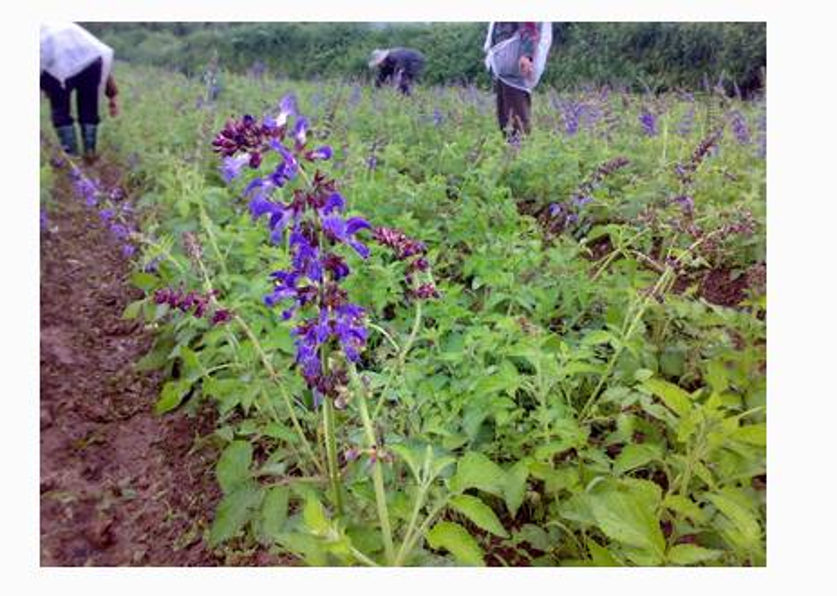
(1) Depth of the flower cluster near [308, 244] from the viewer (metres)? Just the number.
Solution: 0.706
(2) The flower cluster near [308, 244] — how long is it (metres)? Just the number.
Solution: 0.190
